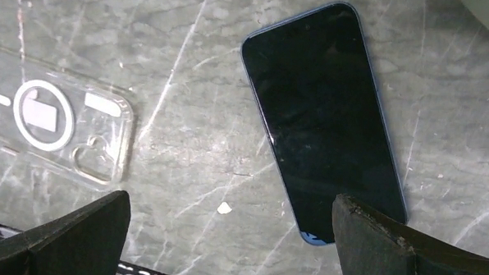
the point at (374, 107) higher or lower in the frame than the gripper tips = higher
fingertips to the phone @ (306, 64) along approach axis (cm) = 9.6
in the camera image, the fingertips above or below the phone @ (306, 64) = below
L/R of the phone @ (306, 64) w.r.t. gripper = right
